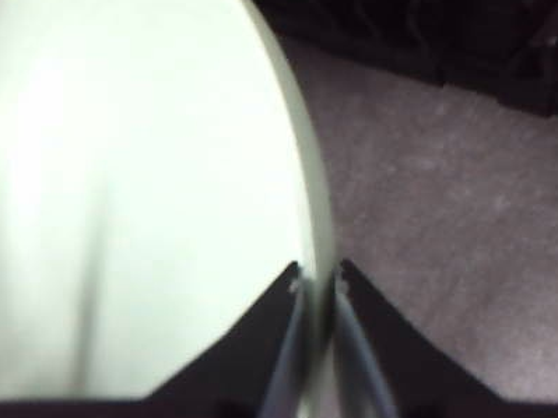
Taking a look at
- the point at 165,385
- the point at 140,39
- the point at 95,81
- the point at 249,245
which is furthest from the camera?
the point at 95,81

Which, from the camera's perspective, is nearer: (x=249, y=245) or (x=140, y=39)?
(x=249, y=245)

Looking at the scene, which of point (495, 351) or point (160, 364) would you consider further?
point (495, 351)

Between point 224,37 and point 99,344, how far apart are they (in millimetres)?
123

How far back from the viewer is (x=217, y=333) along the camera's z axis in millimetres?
184

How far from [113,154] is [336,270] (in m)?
0.122

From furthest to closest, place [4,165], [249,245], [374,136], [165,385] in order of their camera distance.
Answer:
[374,136]
[4,165]
[249,245]
[165,385]

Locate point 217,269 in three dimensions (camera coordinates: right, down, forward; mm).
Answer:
(-18, 17, 186)

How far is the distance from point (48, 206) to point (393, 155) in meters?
0.163

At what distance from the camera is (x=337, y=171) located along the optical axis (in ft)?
1.087

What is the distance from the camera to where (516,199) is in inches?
11.25

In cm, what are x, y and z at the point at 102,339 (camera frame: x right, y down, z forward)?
(-6.1, 4.5, 23.0)

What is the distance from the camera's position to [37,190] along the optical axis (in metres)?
0.248

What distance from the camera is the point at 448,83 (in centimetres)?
30.3

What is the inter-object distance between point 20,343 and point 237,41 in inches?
5.96

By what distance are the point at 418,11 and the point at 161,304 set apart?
143mm

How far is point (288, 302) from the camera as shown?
0.110 meters

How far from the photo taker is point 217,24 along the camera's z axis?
0.168 m

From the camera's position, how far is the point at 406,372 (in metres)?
0.088

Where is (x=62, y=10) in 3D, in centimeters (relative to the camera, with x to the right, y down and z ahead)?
(-7.2, -6.6, 21.2)

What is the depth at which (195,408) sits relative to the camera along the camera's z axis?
6.0 cm

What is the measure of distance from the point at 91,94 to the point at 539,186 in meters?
0.195

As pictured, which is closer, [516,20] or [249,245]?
[249,245]
